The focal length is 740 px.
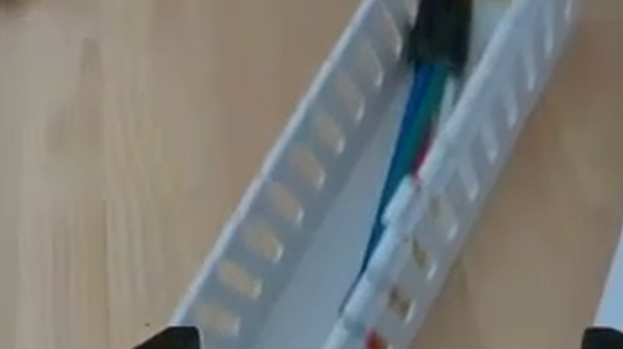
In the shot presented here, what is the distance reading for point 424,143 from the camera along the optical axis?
0.26 meters

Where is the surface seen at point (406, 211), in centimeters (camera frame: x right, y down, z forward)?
(2.6, 1.1, 20.2)

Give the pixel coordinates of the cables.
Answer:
(404,159)

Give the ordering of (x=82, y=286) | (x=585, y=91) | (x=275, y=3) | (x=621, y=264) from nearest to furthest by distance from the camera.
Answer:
1. (x=621, y=264)
2. (x=585, y=91)
3. (x=82, y=286)
4. (x=275, y=3)

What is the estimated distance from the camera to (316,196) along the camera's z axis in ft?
0.86

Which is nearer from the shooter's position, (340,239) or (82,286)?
(340,239)

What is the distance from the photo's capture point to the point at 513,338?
0.22m

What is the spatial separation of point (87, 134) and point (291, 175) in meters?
0.12

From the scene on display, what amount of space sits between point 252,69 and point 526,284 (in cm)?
14.5

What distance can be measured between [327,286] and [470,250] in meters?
0.05

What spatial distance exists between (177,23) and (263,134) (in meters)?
0.08

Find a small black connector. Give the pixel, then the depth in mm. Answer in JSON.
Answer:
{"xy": [445, 21], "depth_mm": 270}

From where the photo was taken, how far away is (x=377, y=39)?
269 millimetres

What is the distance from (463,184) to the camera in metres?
0.23

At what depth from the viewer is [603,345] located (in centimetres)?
9.9

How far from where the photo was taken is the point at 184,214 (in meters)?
0.28

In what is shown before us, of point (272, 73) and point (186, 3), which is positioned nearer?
point (272, 73)

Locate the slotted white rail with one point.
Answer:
(354,250)

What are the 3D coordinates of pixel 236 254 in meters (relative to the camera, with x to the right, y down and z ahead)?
(-0.025, 0.027, 0.248)

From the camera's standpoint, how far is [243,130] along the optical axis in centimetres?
29.4
